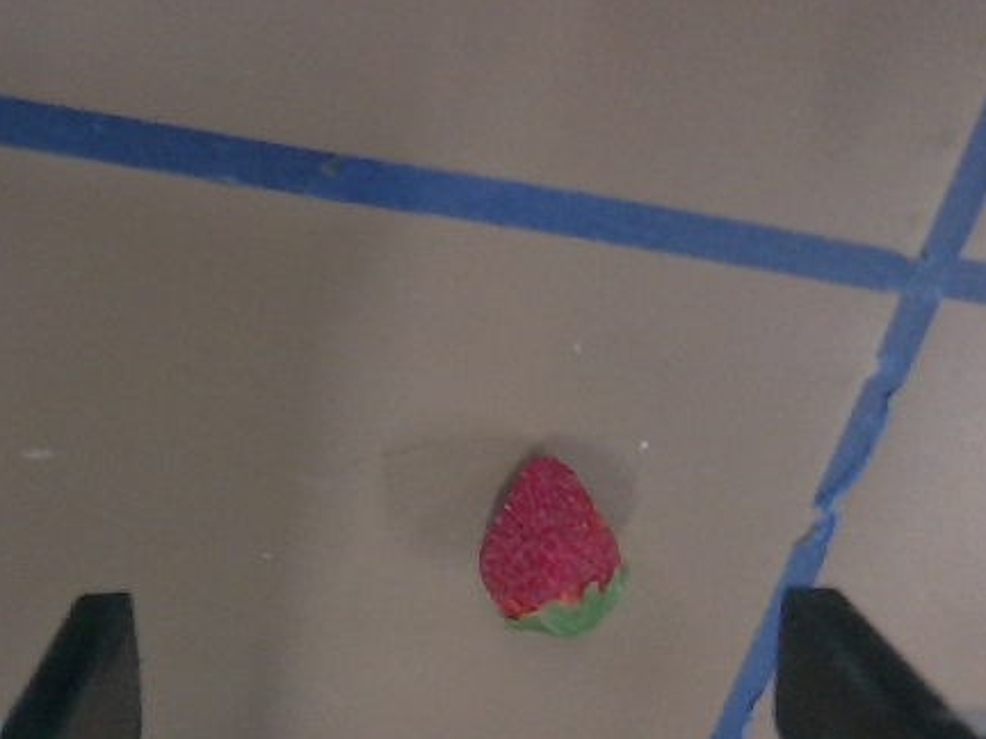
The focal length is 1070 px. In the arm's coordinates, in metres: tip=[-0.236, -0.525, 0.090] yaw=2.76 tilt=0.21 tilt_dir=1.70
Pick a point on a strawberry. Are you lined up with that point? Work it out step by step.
Strawberry: pixel (553, 573)
Spot straight below the gripper: (394, 385)
Error right in the picture ≈ 0.032 m
Error up in the picture ≈ -0.036 m
Picture right, in the arm's axes = (cos(yaw), sin(yaw)) = (cos(2.76), sin(2.76)) = (-0.928, 0.372)
Picture up, in the arm's axes = (-sin(yaw), cos(yaw)) = (-0.372, -0.928)
Move = error right · picture right + error up · picture up = 0.032 · (-0.928, 0.372) + (-0.036) · (-0.372, -0.928) = (-0.016, 0.045) m
New position = tip + move = (-0.236, -0.525) + (-0.016, 0.045) = (-0.252, -0.480) m
Distance to move = √((-0.016)² + 0.045²) = 0.048 m
Lined up (within 0.02 m)? 0.048 ≥ 0.02, so no
